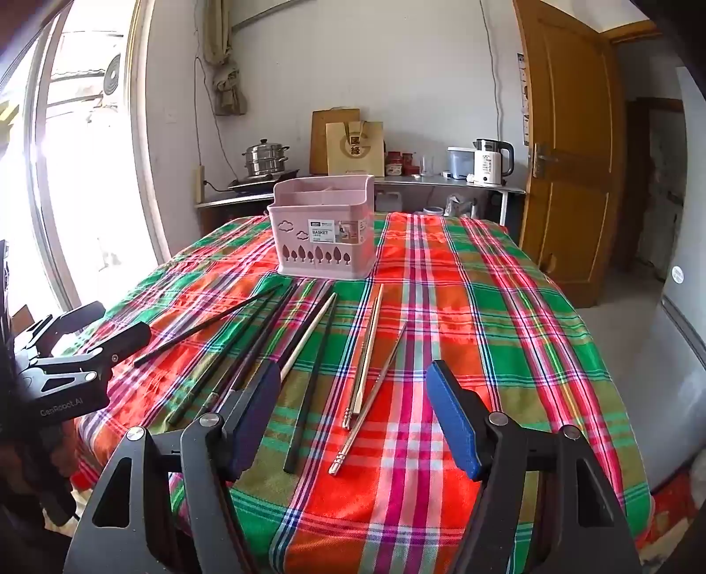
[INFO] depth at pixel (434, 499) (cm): 13.1
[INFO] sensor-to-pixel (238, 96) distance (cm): 139.9
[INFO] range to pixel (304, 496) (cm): 14.0
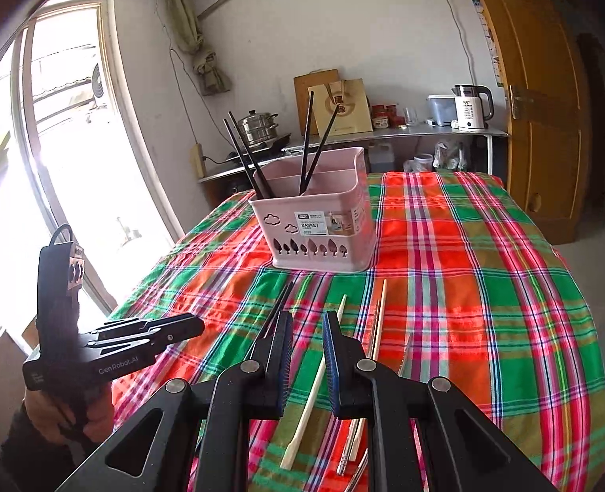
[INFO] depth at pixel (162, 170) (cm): 123.8
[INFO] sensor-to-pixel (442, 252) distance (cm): 28.6
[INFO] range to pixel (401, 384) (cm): 6.8
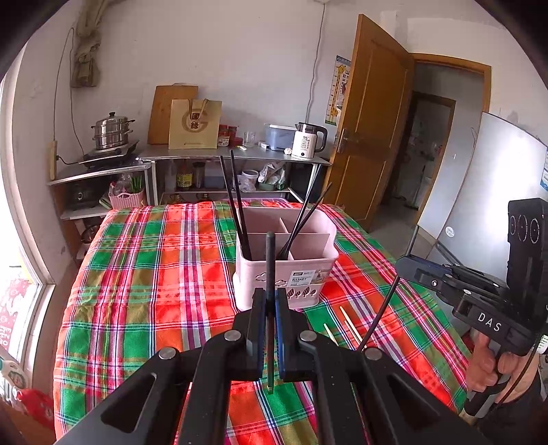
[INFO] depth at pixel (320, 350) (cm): 7.0
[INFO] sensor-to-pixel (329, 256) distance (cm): 33.3
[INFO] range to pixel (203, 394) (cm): 4.9
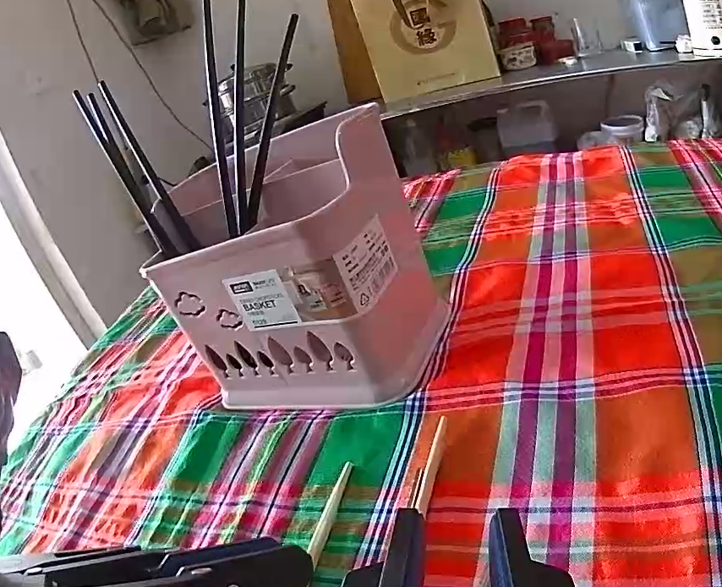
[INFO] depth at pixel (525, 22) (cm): 131.1
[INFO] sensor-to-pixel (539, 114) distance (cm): 134.3
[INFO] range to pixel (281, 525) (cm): 22.5
